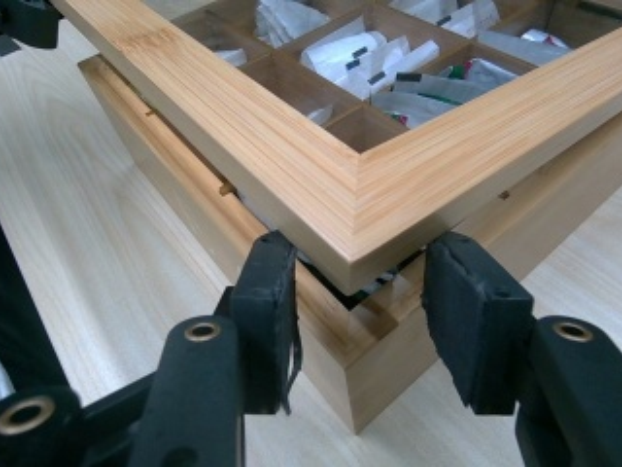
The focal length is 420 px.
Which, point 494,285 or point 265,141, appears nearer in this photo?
point 494,285

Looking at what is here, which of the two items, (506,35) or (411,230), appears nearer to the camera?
(411,230)

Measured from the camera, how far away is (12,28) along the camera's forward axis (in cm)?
19.9

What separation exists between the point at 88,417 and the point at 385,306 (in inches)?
2.77

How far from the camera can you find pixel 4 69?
0.41 meters

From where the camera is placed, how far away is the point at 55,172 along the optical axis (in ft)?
0.98

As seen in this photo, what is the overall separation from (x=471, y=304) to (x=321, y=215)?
0.03 meters

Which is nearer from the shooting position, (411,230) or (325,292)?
(411,230)

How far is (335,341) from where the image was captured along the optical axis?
0.12 metres

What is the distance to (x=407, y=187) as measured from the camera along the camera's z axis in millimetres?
87

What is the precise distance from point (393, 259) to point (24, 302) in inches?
11.97

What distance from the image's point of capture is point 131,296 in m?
0.23

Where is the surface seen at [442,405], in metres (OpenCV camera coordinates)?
(0.054, 0.071, 0.171)

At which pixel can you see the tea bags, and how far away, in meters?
(370, 59), 0.217 meters

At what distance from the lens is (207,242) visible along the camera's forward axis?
208mm

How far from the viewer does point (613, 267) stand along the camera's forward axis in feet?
0.66

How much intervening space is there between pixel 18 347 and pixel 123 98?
181mm

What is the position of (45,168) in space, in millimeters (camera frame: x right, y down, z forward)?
(-187, -46, 302)
